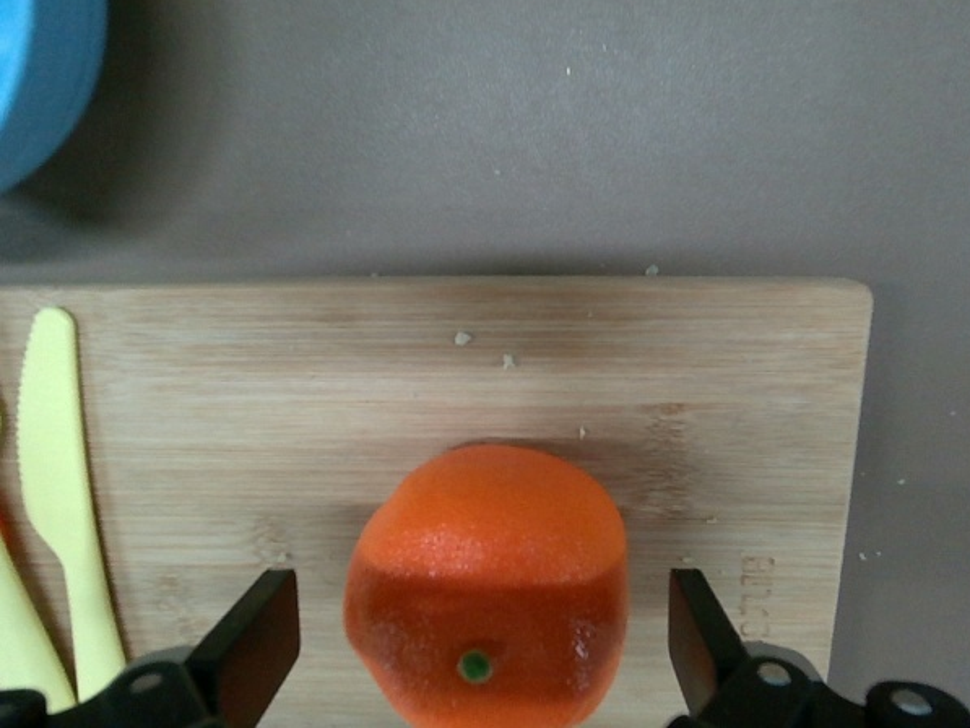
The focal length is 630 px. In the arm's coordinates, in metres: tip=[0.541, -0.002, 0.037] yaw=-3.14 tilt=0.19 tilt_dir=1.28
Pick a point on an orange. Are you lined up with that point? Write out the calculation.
Orange: at (488, 585)
Spot straight below the gripper: (485, 582)
Error right in the image ≈ 0.004 m
Error up in the image ≈ 0.014 m
Image right, in the arm's axes = (cos(yaw), sin(yaw)) = (cos(-3.14), sin(-3.14)) = (-1.000, -0.002)
Image up, in the arm's axes = (-sin(yaw), cos(yaw)) = (0.002, -1.000)
Move = error right × image right + error up × image up = 0.004 × (-1.000, -0.002) + 0.014 × (0.002, -1.000) = (-0.004, -0.014) m
New position = tip + move = (0.541, -0.002) + (-0.004, -0.014) = (0.537, -0.016) m
Length of the move = √((-0.004)² + (-0.014)²) = 0.015 m
Lined up (within 0.02 m)? 0.015 < 0.02, so yes
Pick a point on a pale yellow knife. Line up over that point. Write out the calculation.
Pale yellow knife: at (67, 485)
Spot straight below the gripper: (485, 582)
Error right in the image ≈ -0.131 m
Error up in the image ≈ 0.014 m
Image right, in the arm's axes = (cos(yaw), sin(yaw)) = (cos(-3.14), sin(-3.14)) = (-1.000, -0.002)
Image up, in the arm's axes = (-sin(yaw), cos(yaw)) = (0.002, -1.000)
Move = error right × image right + error up × image up = -0.131 × (-1.000, -0.002) + 0.014 × (0.002, -1.000) = (0.131, -0.014) m
New position = tip + move = (0.541, -0.002) + (0.131, -0.014) = (0.672, -0.016) m
Length of the move = √(0.131² + (-0.014)²) = 0.132 m
Lined up already (within 0.02 m)? 0.132 ≥ 0.02, so no
